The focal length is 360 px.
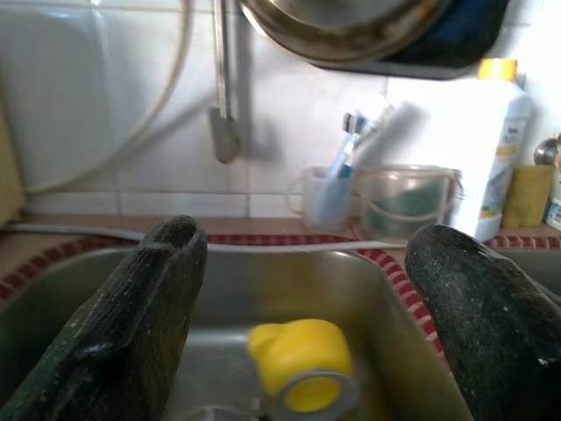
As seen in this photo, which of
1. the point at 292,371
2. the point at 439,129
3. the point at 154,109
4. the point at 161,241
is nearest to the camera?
the point at 161,241

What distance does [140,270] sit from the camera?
0.069 meters

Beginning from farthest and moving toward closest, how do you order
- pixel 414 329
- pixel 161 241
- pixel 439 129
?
pixel 439 129 → pixel 414 329 → pixel 161 241

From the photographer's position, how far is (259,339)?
0.379 meters

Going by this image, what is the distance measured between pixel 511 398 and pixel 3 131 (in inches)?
22.25

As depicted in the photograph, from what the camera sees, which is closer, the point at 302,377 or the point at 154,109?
the point at 302,377

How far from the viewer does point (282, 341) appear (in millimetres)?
376

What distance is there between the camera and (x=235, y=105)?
478mm

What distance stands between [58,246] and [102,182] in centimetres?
11.6

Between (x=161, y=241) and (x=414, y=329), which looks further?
(x=414, y=329)

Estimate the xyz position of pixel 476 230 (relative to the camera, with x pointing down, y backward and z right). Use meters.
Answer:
(0.028, -0.451, 0.248)

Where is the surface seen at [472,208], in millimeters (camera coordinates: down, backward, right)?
(0, -445, 240)

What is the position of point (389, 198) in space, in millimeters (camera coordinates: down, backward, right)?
(-12, -420, 127)

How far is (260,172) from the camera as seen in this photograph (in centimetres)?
51.3

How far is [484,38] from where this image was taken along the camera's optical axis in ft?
1.393

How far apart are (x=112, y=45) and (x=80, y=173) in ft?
0.580

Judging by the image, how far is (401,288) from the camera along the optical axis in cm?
37.0

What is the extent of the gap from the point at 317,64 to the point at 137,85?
0.780ft

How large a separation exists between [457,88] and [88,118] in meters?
0.503

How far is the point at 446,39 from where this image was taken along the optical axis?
0.422 meters

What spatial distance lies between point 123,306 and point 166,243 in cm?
2.1

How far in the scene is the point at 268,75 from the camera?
1.537 feet

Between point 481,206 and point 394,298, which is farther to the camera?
point 481,206
